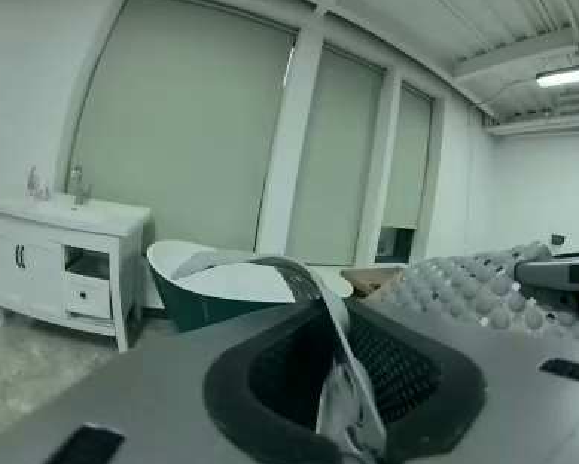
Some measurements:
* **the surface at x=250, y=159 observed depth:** 1719 millimetres.
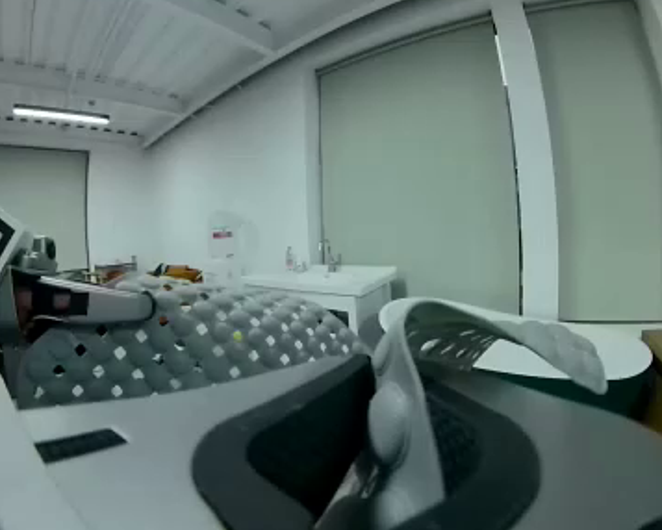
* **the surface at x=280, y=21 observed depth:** 1820 millimetres.
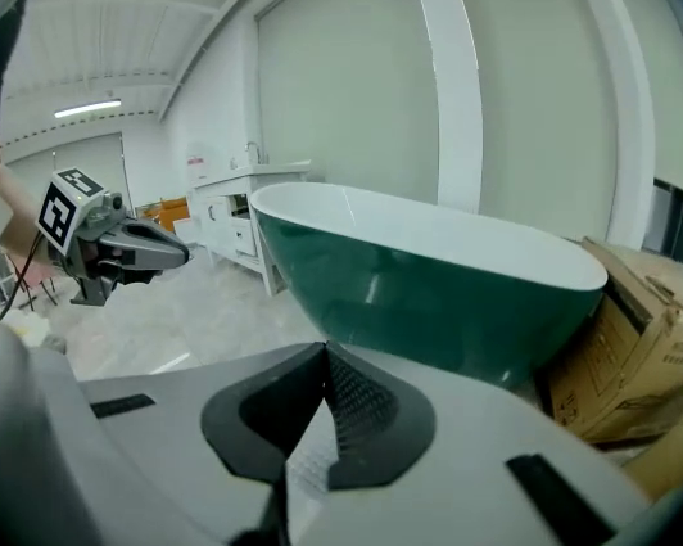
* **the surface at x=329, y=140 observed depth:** 1161 millimetres.
